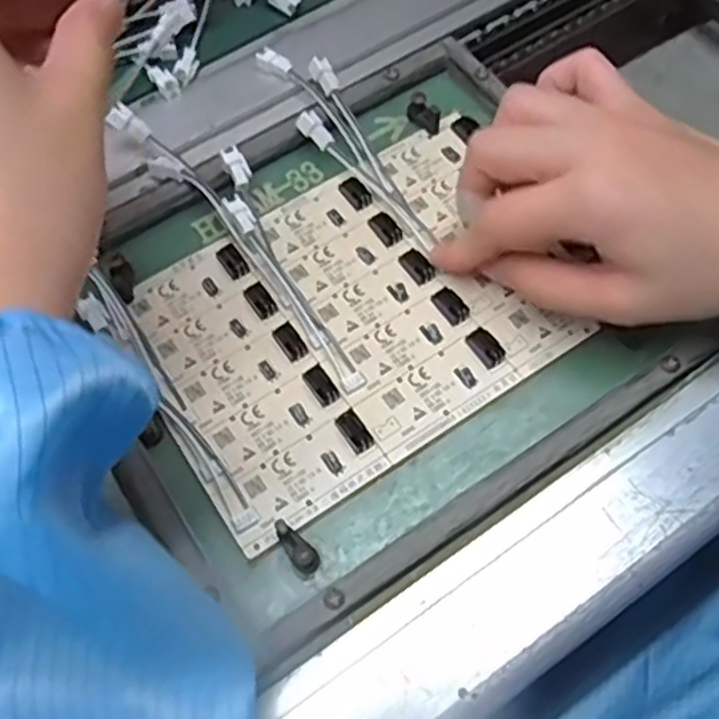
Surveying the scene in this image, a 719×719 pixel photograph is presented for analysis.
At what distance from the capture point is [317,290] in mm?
335

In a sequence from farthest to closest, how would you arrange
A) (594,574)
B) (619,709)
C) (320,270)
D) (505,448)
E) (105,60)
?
1. (619,709)
2. (320,270)
3. (505,448)
4. (594,574)
5. (105,60)

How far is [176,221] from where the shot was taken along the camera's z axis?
35.2 cm

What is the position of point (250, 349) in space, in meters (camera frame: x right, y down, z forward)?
(-0.046, -0.004, 0.323)

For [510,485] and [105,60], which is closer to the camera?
[105,60]

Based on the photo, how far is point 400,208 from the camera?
1.137ft

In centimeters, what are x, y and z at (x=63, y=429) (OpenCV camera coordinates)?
(-6.7, 1.6, 17.5)

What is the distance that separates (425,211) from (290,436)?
0.401 feet

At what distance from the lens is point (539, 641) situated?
0.864ft

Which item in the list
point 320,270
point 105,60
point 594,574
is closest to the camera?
point 105,60

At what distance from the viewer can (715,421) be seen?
0.295m

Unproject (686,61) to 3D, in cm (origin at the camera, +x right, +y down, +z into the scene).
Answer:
(22.3, -20.3, 52.4)

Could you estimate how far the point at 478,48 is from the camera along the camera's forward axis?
1.334ft

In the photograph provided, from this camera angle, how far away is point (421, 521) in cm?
29.2

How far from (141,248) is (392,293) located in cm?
11.5

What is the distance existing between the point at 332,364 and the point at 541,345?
3.46 inches

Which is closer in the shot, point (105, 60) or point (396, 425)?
point (105, 60)

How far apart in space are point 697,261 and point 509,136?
0.268ft

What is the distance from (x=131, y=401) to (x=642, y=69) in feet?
1.529

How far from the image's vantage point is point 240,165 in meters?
0.337

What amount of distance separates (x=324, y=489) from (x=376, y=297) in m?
0.087

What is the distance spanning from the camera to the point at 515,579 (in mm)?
275

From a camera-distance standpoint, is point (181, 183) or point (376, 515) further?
point (181, 183)
